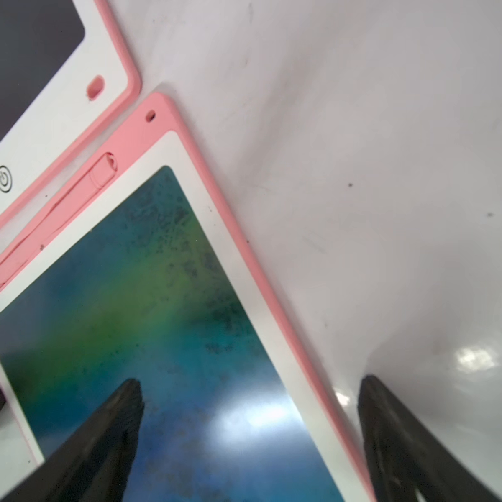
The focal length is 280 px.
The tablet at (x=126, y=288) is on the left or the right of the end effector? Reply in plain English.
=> Compared with the jaws, the tablet at (x=126, y=288) is off to the left.
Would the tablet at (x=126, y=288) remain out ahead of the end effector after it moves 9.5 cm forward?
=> Nope.
